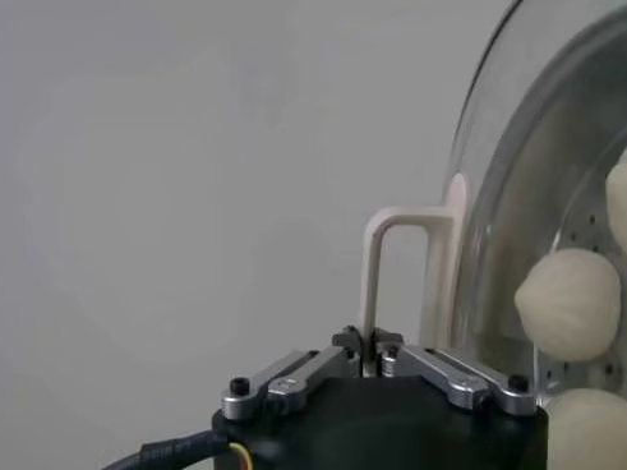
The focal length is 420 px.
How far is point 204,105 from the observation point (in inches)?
20.40

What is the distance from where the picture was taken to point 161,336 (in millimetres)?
583

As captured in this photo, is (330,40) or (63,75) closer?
(330,40)

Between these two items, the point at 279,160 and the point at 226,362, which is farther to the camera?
the point at 226,362

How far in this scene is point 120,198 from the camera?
1.817 ft

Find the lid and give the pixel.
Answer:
(531, 180)

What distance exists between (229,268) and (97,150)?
22.0 cm

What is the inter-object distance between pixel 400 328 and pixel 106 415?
0.437 meters

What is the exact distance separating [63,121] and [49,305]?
0.809 feet

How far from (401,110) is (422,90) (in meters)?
0.033

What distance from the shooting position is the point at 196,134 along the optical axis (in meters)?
0.526

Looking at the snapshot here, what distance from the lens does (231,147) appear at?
523 mm

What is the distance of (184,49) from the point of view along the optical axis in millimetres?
508

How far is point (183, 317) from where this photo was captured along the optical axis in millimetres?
574

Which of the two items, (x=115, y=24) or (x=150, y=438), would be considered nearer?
(x=115, y=24)

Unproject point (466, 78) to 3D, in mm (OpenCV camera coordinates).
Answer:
(180, -183, 479)

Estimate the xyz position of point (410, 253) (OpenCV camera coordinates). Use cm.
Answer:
(12.3, 2.3, 52.3)

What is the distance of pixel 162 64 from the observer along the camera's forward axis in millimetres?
515
